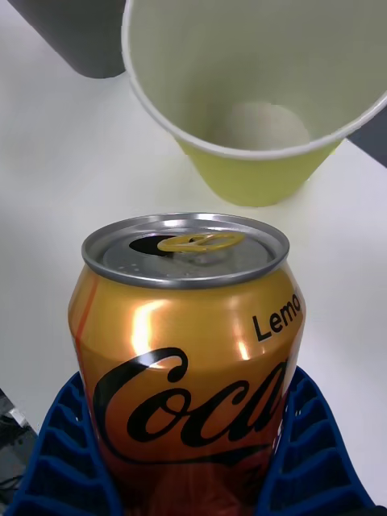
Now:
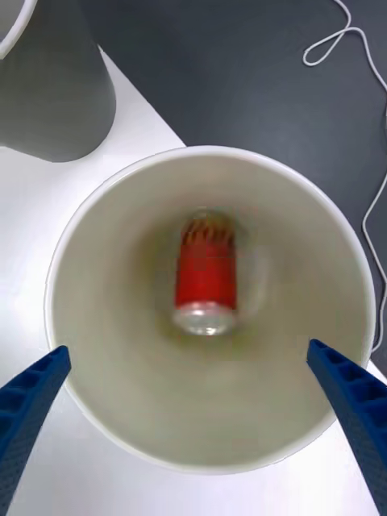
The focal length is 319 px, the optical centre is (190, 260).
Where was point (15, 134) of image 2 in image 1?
[79, 14]
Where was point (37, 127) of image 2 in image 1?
[96, 10]
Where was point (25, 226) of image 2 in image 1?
[81, 142]
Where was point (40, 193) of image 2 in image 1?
[94, 112]
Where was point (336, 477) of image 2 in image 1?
out of view
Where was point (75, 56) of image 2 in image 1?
out of view
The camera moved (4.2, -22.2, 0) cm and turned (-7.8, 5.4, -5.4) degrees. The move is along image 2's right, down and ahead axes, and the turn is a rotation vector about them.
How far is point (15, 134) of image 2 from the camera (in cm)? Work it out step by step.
Match in image 1: (79, 14)
Lens distortion: too large to triangulate
Depth ≈ 31.1 cm
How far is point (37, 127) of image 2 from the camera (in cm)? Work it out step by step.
Match in image 1: (96, 10)
Lens distortion: too large to triangulate
Depth ≈ 31.8 cm
